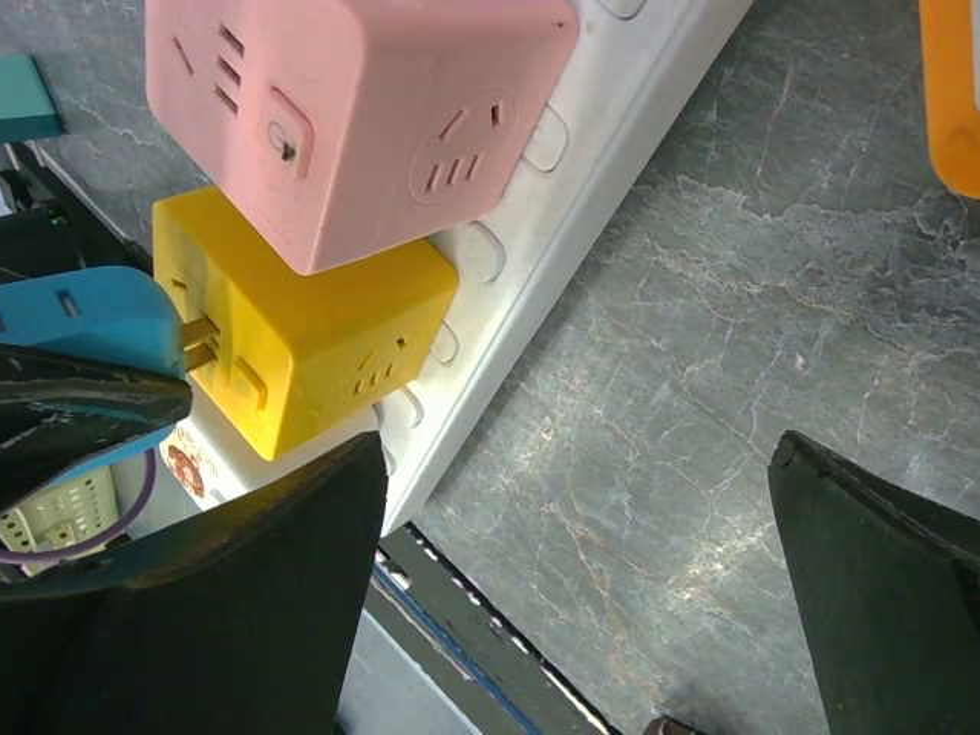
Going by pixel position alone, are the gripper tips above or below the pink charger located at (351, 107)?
below
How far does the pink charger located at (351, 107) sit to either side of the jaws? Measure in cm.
3.8 cm left
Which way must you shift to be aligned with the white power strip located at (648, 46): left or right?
right
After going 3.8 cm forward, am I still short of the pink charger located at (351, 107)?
no
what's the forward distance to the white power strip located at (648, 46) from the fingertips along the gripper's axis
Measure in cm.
5.9 cm
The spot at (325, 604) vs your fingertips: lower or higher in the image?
lower
